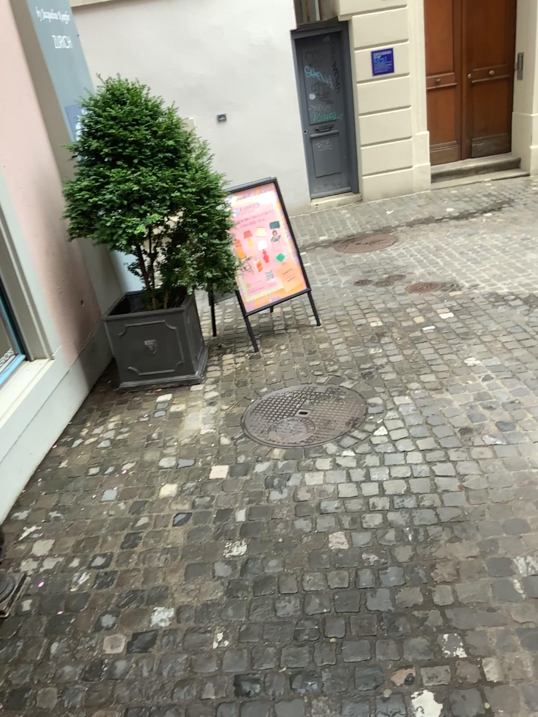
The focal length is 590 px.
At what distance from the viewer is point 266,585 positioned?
90.0 inches

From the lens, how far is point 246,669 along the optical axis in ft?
6.50

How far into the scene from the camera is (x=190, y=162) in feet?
11.8

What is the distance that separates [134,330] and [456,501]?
227cm

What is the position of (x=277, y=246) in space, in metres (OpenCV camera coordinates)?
(0.07, -0.78, 4.43)

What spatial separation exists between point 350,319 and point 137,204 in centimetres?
187

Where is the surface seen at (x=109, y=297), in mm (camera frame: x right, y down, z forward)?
(-1165, -396, 4375)

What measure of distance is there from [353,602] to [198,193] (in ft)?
8.43

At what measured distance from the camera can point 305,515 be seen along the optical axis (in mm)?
2600

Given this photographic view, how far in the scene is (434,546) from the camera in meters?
2.33

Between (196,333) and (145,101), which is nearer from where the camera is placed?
(145,101)

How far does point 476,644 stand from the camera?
193 cm

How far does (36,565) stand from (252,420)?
4.42ft

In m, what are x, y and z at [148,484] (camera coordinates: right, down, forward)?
(-0.60, 0.67, 2.97)

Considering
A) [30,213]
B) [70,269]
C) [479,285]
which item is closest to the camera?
[30,213]

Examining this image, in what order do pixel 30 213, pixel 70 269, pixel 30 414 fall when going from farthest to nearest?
1. pixel 70 269
2. pixel 30 213
3. pixel 30 414

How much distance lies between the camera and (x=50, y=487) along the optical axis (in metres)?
3.08

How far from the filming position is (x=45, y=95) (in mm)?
3725

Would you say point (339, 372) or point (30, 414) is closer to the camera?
point (30, 414)

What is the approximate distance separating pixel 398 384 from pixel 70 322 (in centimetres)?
212

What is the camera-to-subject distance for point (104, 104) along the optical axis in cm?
354

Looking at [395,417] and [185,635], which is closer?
[185,635]

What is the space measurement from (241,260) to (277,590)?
259cm
